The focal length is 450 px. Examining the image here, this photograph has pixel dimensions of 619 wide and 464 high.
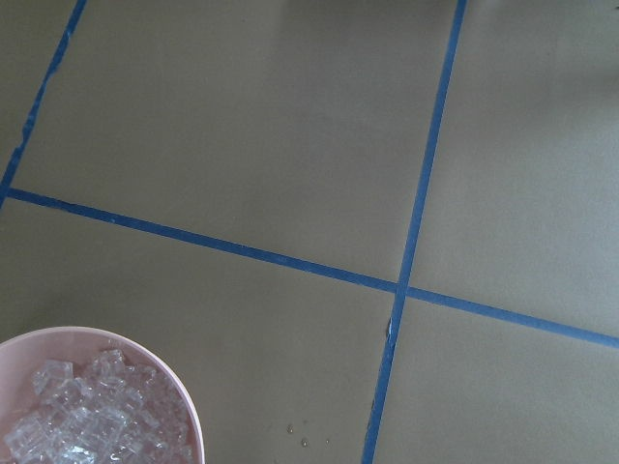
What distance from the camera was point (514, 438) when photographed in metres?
0.415

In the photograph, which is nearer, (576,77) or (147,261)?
(147,261)

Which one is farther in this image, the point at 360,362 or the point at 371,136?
the point at 371,136

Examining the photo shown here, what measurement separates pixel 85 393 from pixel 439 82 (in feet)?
1.486

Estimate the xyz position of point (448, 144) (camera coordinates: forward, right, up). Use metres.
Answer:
(0.469, 0.144, 0.090)

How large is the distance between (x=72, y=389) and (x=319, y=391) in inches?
8.32

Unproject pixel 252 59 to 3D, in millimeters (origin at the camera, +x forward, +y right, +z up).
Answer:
(478, -62, 183)

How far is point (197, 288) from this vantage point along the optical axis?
42.7cm

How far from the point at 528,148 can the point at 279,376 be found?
34.7 centimetres

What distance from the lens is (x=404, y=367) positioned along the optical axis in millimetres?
423

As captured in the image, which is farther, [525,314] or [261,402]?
[525,314]

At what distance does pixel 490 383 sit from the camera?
1.391ft

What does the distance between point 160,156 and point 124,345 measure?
193mm

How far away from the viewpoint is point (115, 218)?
0.437m

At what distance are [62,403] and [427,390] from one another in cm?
31.7

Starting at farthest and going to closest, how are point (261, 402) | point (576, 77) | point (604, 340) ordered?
point (576, 77)
point (604, 340)
point (261, 402)

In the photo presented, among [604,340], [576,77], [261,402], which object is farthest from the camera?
[576,77]

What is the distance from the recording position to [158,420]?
0.368 metres

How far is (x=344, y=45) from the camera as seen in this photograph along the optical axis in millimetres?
486

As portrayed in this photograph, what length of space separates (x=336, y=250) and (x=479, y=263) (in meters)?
0.144

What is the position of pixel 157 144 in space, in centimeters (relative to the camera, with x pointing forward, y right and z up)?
(45.4, -15.6, 8.7)

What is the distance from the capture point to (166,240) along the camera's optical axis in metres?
0.435

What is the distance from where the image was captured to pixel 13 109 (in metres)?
0.454
